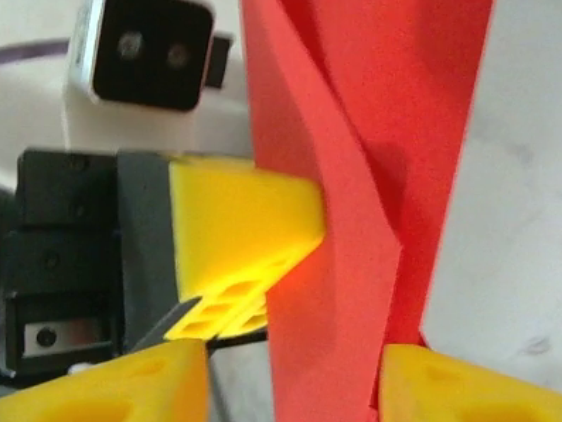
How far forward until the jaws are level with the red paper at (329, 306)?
3.2 cm
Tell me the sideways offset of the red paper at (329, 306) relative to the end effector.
0.7 cm right
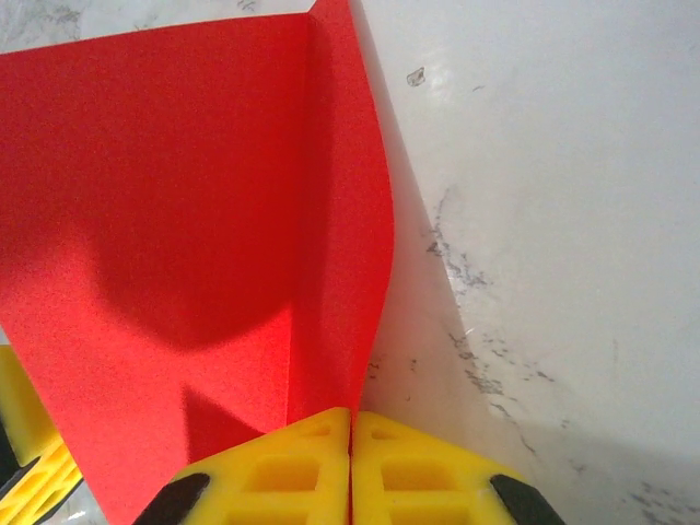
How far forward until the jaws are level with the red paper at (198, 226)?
2.9 cm
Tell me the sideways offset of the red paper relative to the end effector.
3.8 cm left
